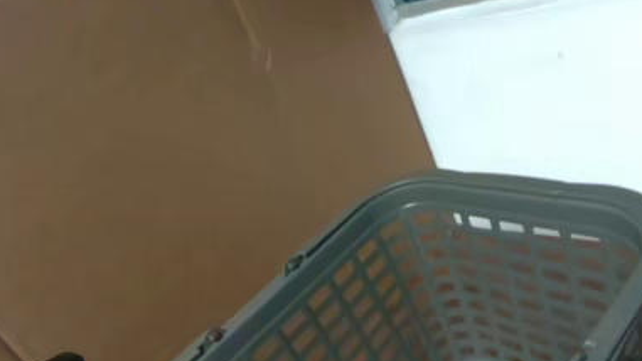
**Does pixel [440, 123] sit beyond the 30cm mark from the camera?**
yep

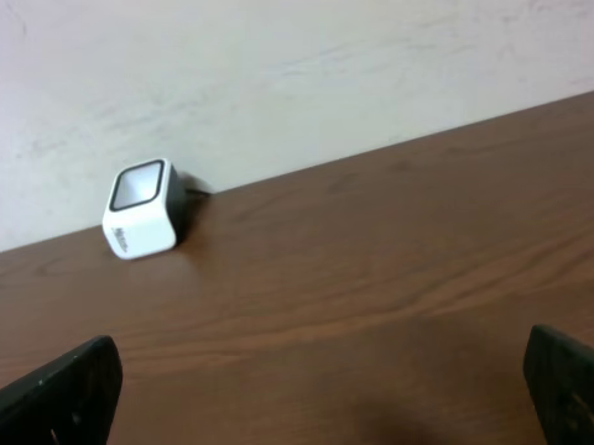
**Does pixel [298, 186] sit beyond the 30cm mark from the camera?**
yep

